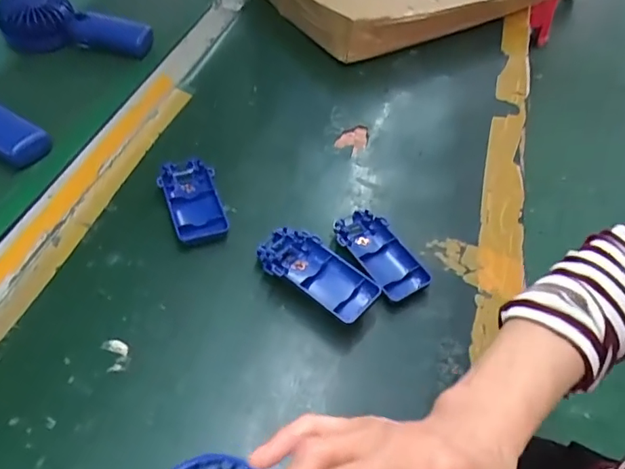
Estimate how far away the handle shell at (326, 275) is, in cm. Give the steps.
Edge pixels: (267, 239), (370, 305)
Physical span ≈ 10.0 cm
Span in the image = √((370 − 267)² + (305 − 239)²) = 122 px
Focal length ≈ 510 px
Depth = focal length × physical span / span in the image = 510 × 10.0 / 122 = 41.8 cm
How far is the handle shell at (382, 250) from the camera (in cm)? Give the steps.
Edge pixels: (347, 217), (416, 291)
Physical span ≈ 8.8 cm
Span in the image = √((416 − 347)² + (291 − 217)²) = 101 px
Depth = focal length × physical span / span in the image = 510 × 8.8 / 101 = 44.4 cm
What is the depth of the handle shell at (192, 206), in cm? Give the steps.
Edge pixels: (171, 162), (193, 245)
Physical span ≈ 7.8 cm
Span in the image = √((193 − 171)² + (245 − 162)²) = 86 px
Depth = focal length × physical span / span in the image = 510 × 7.8 / 86 = 46.3 cm
